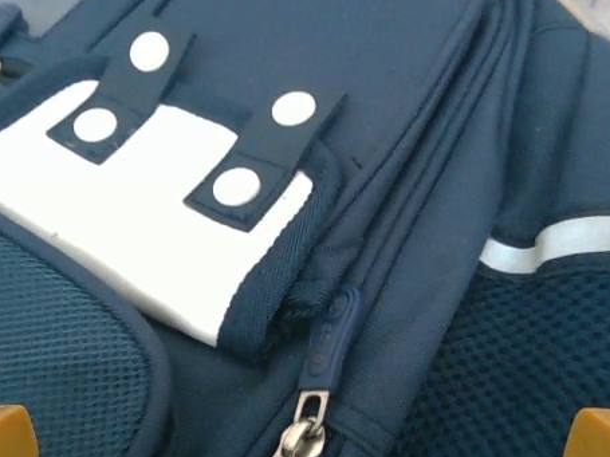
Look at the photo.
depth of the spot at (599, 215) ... 133 millimetres
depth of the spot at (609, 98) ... 156 millimetres
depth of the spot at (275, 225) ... 147 millimetres
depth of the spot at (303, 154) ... 161 millimetres
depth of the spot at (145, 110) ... 179 millimetres
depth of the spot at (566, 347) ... 119 millimetres
